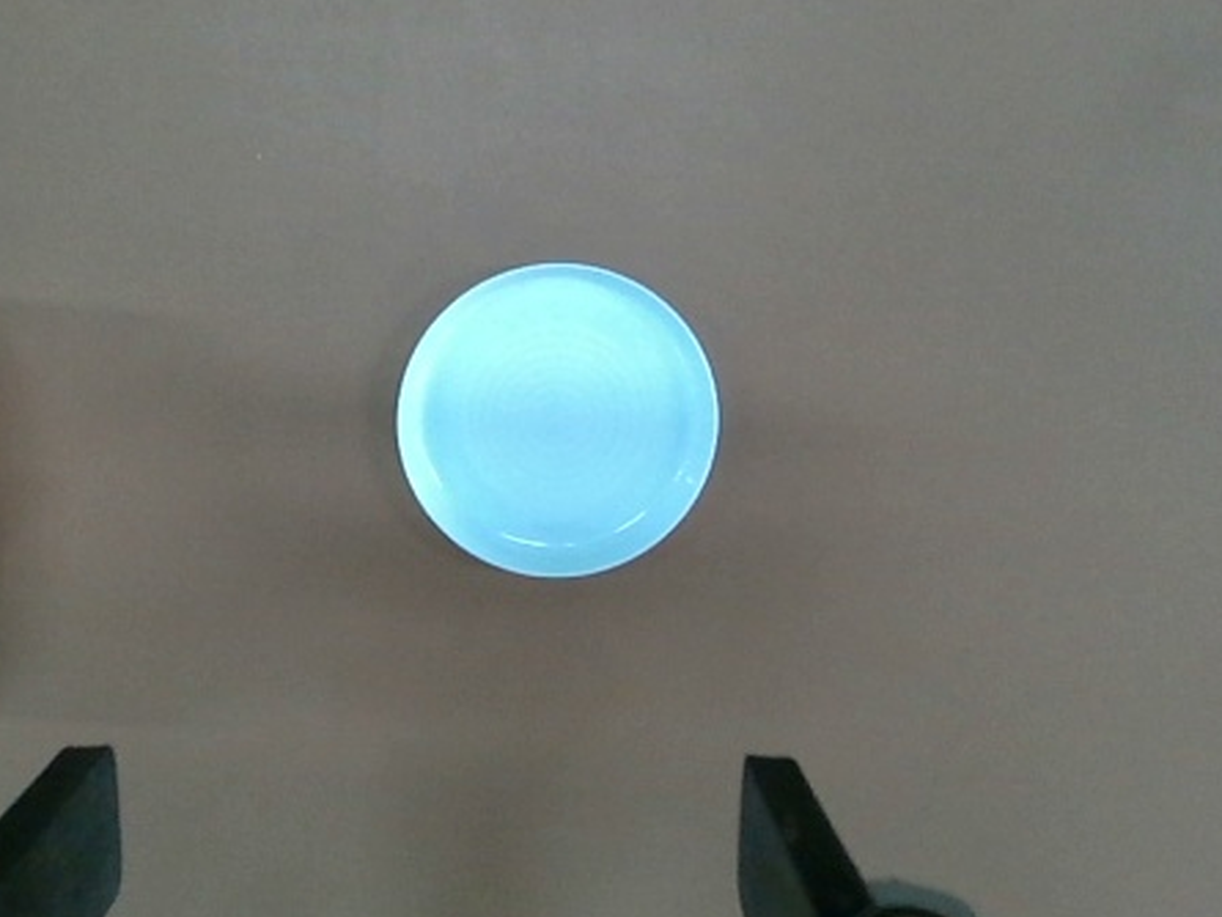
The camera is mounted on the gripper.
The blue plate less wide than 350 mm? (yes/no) Yes.
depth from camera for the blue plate 620 mm.
